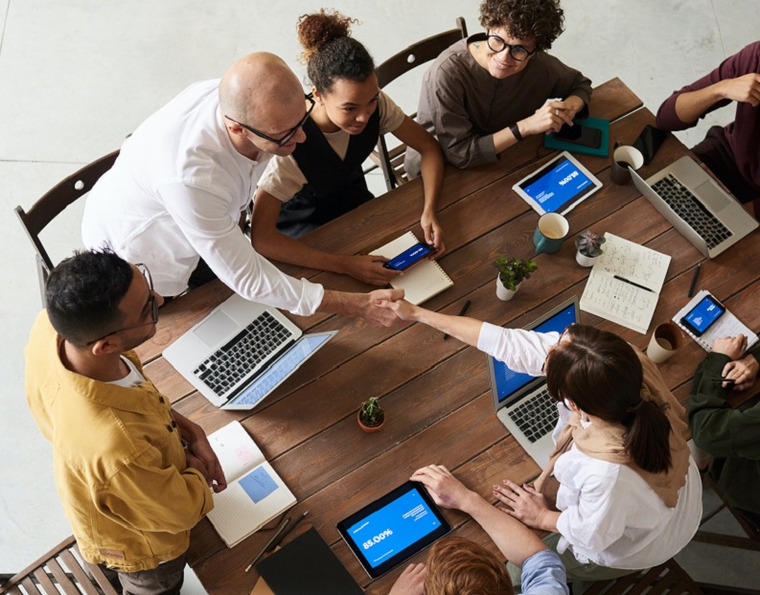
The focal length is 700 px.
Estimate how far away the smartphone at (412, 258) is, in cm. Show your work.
Edge pixels: (389, 269), (430, 245)
Real span across the line of sight ~ 16.5 cm
Span in pixels = sqrt((430 - 389)**2 + (269 - 245)**2) = 48 px
Depth = focal length * real span / span in pixels = 700 * 16.5 / 48 = 240.6 cm
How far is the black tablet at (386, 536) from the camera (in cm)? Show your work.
Edge pixels: (352, 553), (433, 500)
Real span across the line of sight ~ 27.4 cm
Span in pixels = sqrt((433 - 352)**2 + (553 - 500)**2) = 97 px
Depth = focal length * real span / span in pixels = 700 * 27.4 / 97 = 197.7 cm
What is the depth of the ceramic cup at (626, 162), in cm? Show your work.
Edge pixels: (625, 145), (625, 184)
Real span across the line of sight ~ 14.6 cm
Span in pixels = 184 - 145 = 39 px
Depth = focal length * real span / span in pixels = 700 * 14.6 / 39 = 262.1 cm
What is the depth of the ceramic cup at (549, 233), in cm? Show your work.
Edge pixels: (551, 212), (551, 253)
Real span across the line of sight ~ 14.3 cm
Span in pixels = 253 - 212 = 41 px
Depth = focal length * real span / span in pixels = 700 * 14.3 / 41 = 244.1 cm
